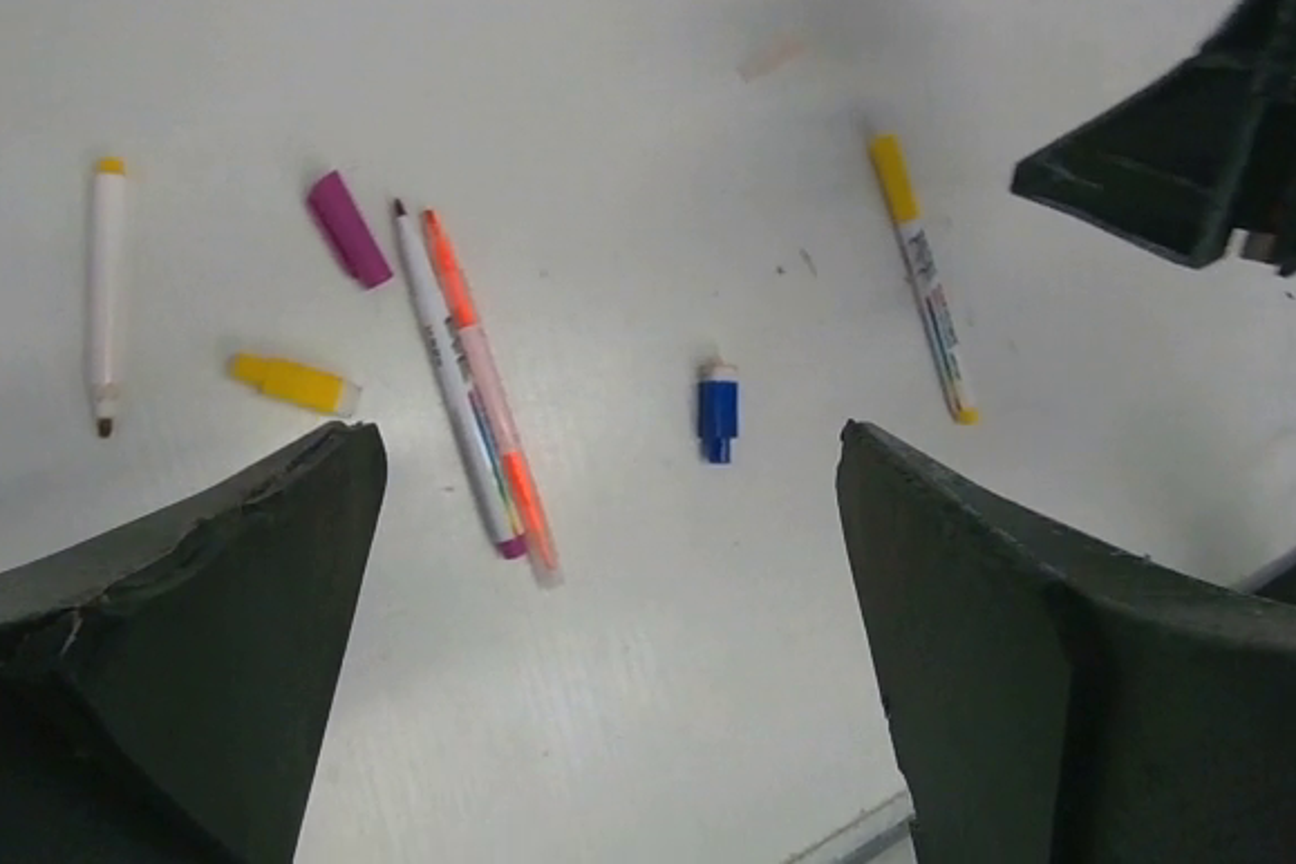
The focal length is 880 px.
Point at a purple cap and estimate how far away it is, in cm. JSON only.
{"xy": [350, 227], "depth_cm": 30.4}
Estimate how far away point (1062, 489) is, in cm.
43.9
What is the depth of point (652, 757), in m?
0.332
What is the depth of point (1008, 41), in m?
0.468
